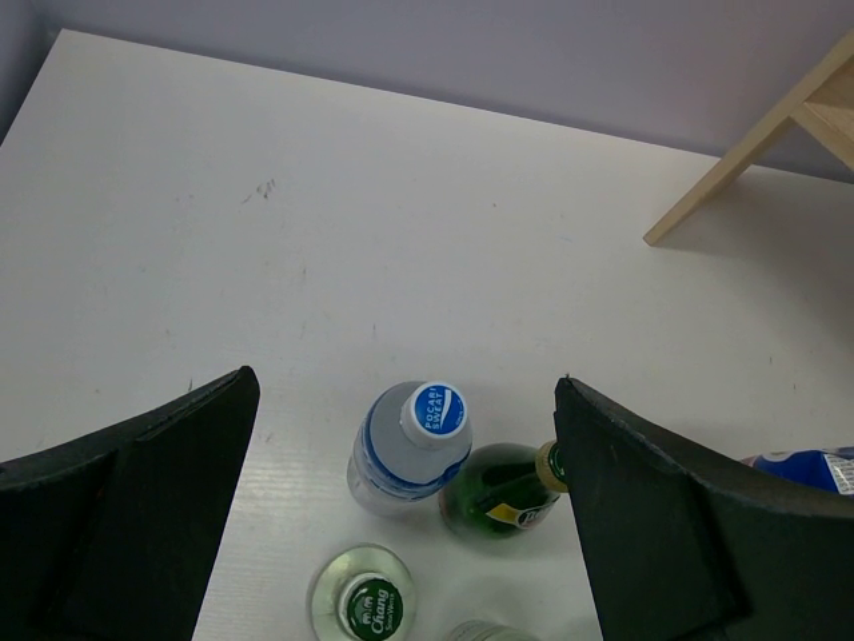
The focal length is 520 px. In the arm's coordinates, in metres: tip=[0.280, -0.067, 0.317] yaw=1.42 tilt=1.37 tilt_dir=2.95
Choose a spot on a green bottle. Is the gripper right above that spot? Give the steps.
Green bottle: pixel (509, 484)
Going straight down, the gripper lands at: (331, 519)
Offset right in the image ≈ 0.099 m
Offset up in the image ≈ 0.010 m
Image right, in the arm's axes = (cos(yaw), sin(yaw)) = (cos(1.42), sin(1.42)) = (0.150, 0.989)
Image up, in the arm's axes = (-sin(yaw), cos(yaw)) = (-0.989, 0.150)
Move = offset right × image right + offset up × image up = 0.099 × (0.150, 0.989) + 0.010 × (-0.989, 0.150) = (0.005, 0.099) m
Goal = tip + move = (0.280, -0.067) + (0.005, 0.099) = (0.285, 0.032) m
Distance to move = √(0.005² + 0.099²) = 0.099 m
Lined up (within 0.02 m)? 0.099 ≥ 0.02, so no
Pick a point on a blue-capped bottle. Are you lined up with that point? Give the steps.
Blue-capped bottle: pixel (414, 441)
Going straight down, the gripper lands at: (331, 519)
Offset right in the image ≈ 0.025 m
Offset up in the image ≈ 0.015 m
Image right, in the arm's axes = (cos(yaw), sin(yaw)) = (cos(1.42), sin(1.42)) = (0.150, 0.989)
Image up, in the arm's axes = (-sin(yaw), cos(yaw)) = (-0.989, 0.150)
Move = offset right × image right + offset up × image up = 0.025 × (0.150, 0.989) + 0.015 × (-0.989, 0.150) = (-0.011, 0.027) m
Goal = tip + move = (0.280, -0.067) + (-0.011, 0.027) = (0.269, -0.040) m
Distance to move = √((-0.011)² + 0.027²) = 0.029 m
Lined up (within 0.02 m)? 0.029 ≥ 0.02, so no
